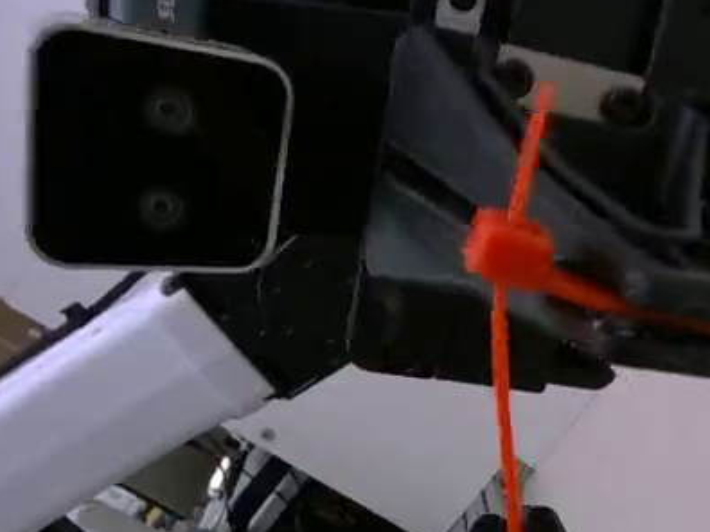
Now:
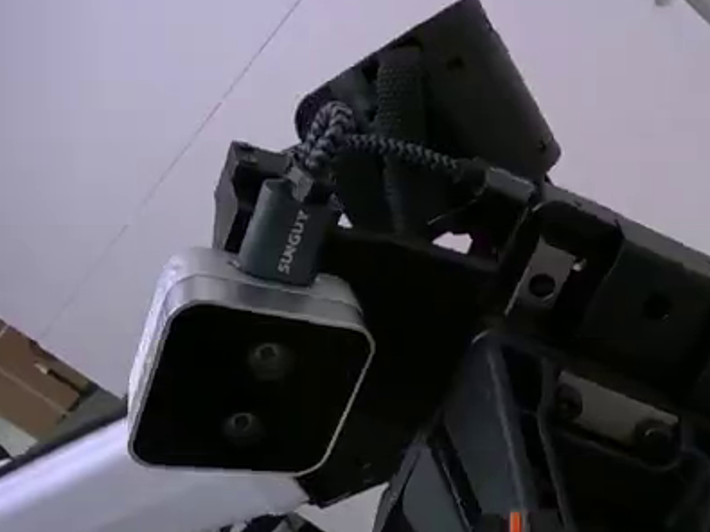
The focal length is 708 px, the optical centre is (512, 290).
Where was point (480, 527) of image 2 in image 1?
on the gripper
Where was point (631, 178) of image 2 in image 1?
hidden
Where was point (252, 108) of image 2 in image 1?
hidden
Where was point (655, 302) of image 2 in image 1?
moved
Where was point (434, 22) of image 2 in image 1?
moved
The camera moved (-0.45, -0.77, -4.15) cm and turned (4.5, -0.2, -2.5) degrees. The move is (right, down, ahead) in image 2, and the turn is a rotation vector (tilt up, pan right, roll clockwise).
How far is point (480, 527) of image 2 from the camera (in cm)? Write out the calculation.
In image 1: it moves with the camera, so can't triangulate
Depth ~ 8.6 cm
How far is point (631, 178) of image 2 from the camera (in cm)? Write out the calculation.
In image 1: hidden, so can't triangulate
Depth ~ 84.4 cm
